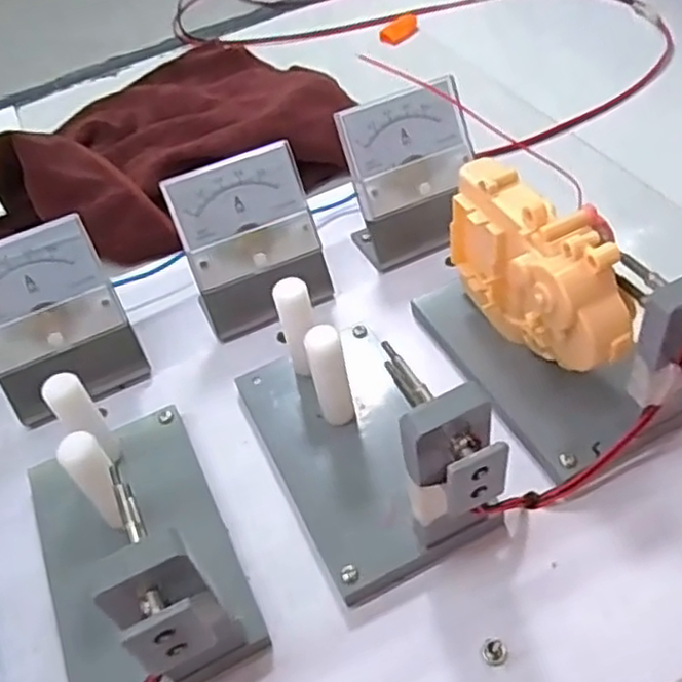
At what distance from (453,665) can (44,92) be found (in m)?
0.698

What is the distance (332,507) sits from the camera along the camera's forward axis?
0.905 feet

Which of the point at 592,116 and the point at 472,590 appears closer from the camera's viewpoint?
the point at 472,590

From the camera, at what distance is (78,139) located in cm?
56.4

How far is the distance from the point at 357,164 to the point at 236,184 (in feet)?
0.204

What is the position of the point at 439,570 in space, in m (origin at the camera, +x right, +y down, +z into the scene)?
(0.037, 0.087, 0.266)

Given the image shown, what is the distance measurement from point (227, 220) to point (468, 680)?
8.84 inches

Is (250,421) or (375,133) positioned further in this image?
(375,133)

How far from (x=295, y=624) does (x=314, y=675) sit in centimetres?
1.9

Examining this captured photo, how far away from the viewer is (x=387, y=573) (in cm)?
26.0

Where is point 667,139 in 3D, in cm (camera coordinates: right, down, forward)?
(25.0, -15.5, 54.0)

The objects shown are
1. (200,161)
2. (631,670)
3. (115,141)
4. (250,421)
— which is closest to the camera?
(631,670)

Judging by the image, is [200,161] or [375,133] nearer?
[375,133]

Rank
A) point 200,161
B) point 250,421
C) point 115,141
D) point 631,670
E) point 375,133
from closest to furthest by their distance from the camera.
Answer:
point 631,670, point 250,421, point 375,133, point 200,161, point 115,141

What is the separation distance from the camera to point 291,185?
34.4 cm

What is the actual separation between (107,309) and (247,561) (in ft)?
0.434

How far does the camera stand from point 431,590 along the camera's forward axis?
261 mm

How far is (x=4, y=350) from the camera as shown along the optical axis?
0.316 m

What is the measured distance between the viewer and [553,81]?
0.614m

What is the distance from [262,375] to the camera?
1.077 ft

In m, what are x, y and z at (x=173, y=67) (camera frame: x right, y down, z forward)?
(-0.157, -0.256, 0.659)

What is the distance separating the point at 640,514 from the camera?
0.897ft

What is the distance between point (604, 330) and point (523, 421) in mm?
57
